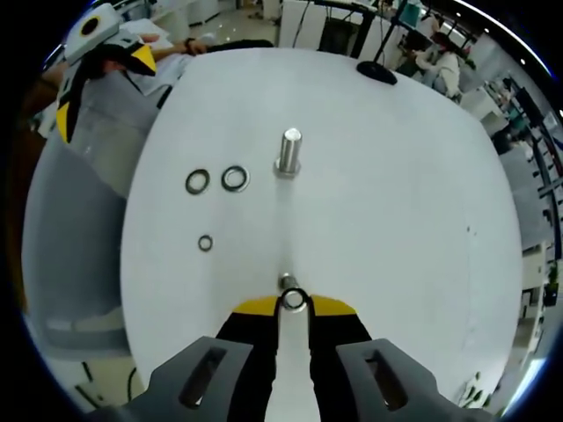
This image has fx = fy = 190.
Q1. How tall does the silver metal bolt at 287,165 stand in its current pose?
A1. 2.6 inches

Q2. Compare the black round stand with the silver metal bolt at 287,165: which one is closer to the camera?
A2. the silver metal bolt

